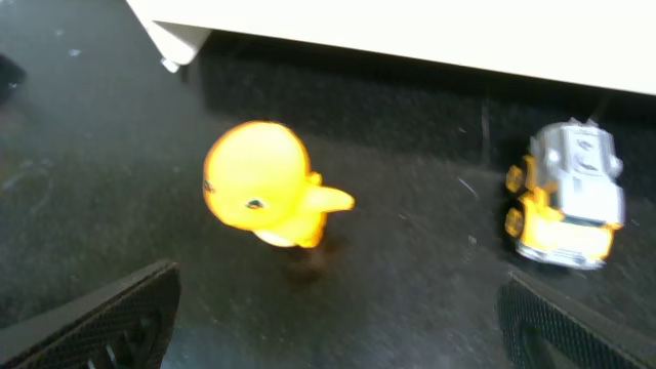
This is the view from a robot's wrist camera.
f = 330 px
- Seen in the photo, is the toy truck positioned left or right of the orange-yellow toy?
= right
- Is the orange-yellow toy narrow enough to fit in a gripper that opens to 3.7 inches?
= yes
